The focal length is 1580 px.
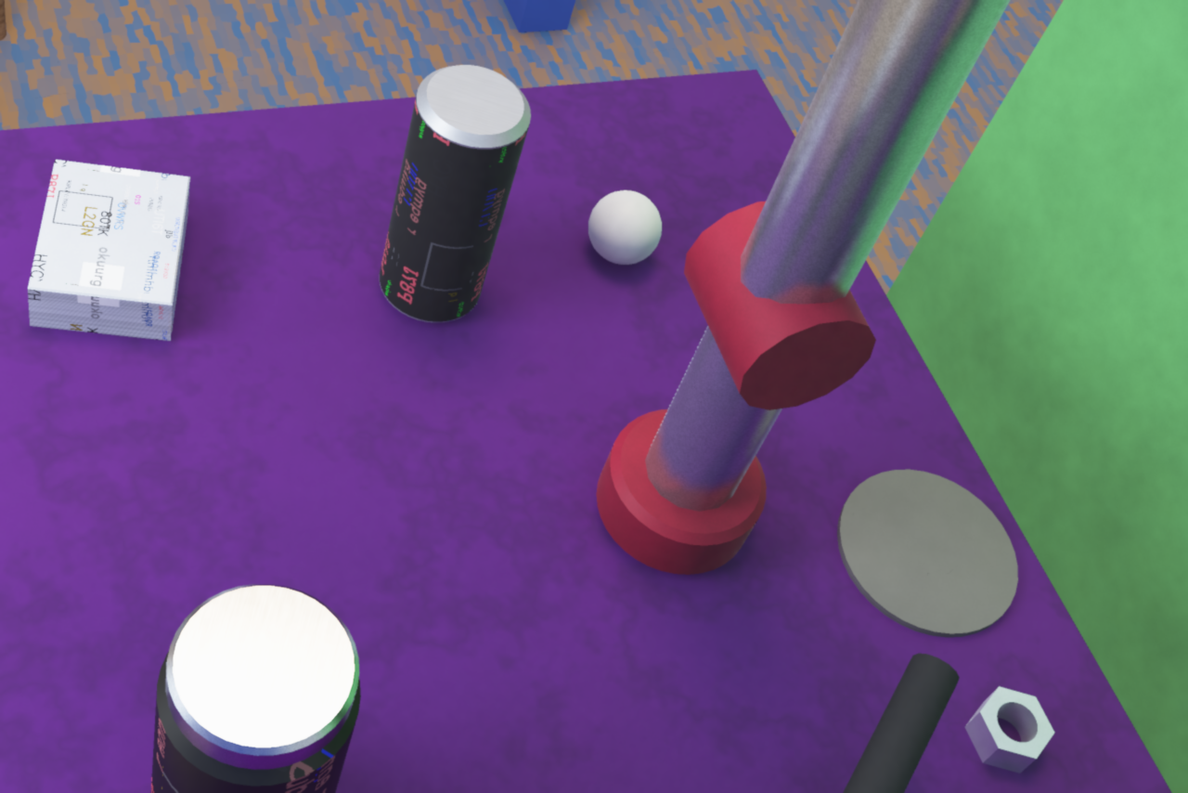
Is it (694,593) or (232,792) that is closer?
(232,792)

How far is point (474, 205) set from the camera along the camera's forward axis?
0.737 meters

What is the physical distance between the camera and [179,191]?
78.1cm

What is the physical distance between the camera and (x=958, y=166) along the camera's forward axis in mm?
2048

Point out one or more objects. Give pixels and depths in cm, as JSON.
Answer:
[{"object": "can", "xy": [452, 191], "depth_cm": 72.8}, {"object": "ball", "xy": [625, 227], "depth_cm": 83.4}]

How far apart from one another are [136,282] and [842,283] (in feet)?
1.108

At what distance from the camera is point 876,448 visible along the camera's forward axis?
83.1 centimetres

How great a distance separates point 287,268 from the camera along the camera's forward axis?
806 millimetres

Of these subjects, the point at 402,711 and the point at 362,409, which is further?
the point at 362,409

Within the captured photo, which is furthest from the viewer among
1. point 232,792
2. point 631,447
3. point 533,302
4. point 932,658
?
point 533,302

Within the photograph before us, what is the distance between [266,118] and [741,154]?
27.8 cm

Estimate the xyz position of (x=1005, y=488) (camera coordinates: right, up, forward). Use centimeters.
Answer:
(31.4, -7.1, 120.5)

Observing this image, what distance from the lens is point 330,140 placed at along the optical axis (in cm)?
86.7

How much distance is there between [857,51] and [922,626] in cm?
33.4

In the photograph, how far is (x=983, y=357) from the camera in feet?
3.956

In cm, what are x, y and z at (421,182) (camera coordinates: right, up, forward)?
(-8.0, 9.9, 73.2)

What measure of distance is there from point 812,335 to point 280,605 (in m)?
0.229

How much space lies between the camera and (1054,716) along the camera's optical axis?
2.486ft
